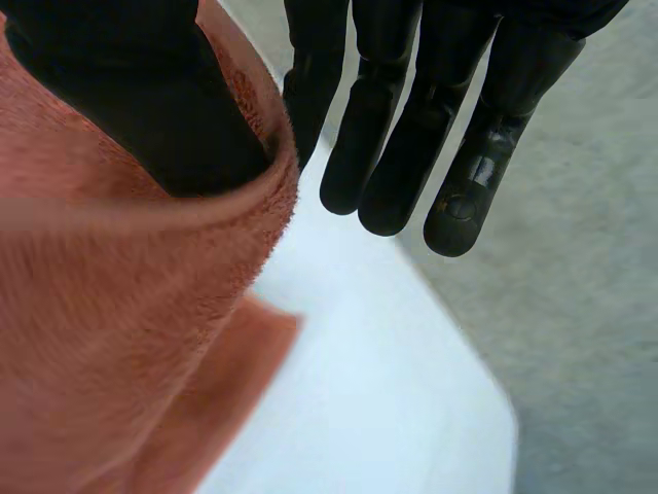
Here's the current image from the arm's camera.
- depth to the spot at pixel x=623, y=32: 0.474 m
- point-to-point distance the spot at pixel x=471, y=269–the spot at pixel x=346, y=372: 0.320 m
- the spot at pixel x=471, y=269 depth (from camera): 0.628 m
- camera proximity the spot at pixel x=408, y=274 vs the spot at pixel x=346, y=372: the spot at pixel x=346, y=372
- the spot at pixel x=468, y=368 depth from viewpoint: 0.598 m
